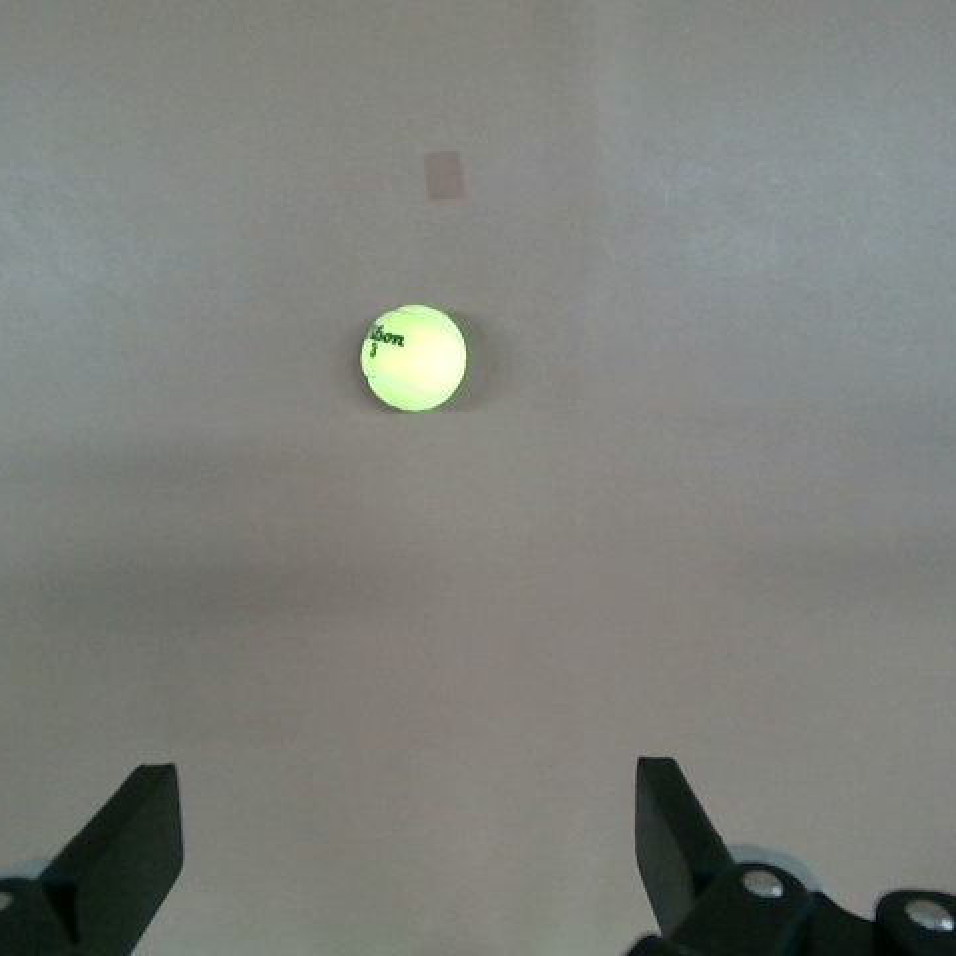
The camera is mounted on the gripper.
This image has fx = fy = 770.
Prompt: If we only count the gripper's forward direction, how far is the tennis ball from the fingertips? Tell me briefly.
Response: Roughly 32.4 cm ahead of the tips.

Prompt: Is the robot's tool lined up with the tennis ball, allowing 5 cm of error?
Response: Nope

